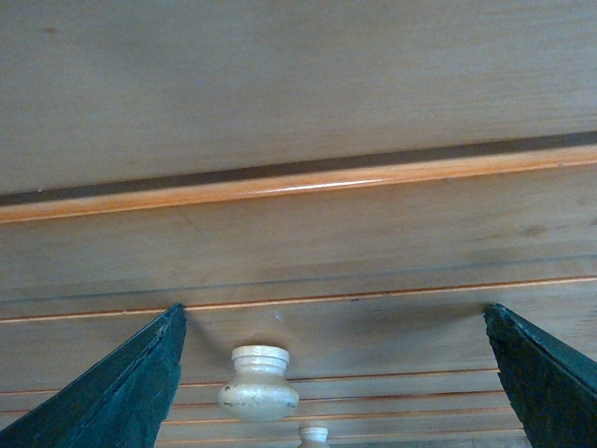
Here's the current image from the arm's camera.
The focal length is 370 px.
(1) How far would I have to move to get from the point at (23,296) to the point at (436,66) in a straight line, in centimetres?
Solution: About 10.5 centimetres
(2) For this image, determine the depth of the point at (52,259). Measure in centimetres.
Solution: About 8.0 centimetres
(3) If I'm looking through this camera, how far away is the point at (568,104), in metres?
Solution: About 0.057 metres
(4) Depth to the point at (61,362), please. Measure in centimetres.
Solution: About 12.5 centimetres
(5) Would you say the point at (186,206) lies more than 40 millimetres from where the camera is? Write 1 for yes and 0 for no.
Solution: 1
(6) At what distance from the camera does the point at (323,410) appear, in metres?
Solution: About 0.184 metres
